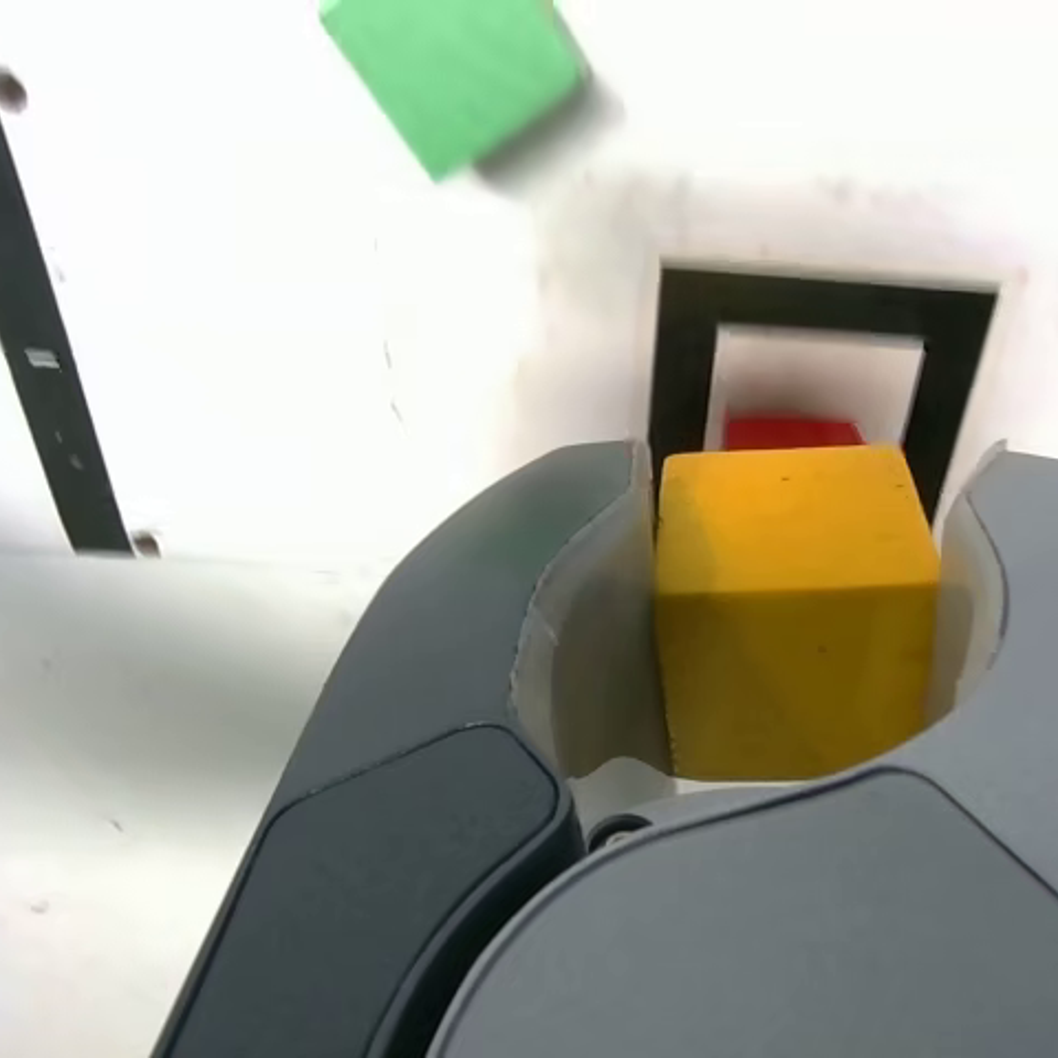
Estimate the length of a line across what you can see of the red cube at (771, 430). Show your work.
Physical span ≈ 4.1 cm
Endpoints: (724, 430), (858, 430)
Span in pixels = 858 − 724 = 134 px
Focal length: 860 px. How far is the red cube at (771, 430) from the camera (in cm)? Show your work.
Distance from the camera = focal length × physical span ÷ span in pixels = 860 × 4.1 ÷ 134 = 26.3 cm
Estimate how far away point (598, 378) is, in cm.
25.7
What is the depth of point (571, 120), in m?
0.220
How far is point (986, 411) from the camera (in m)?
0.265
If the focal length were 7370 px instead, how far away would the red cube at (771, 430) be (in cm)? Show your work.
Distance from the camera = focal length × physical span ÷ span in pixels = 7370 × 4.1 ÷ 134 = 225.5 cm
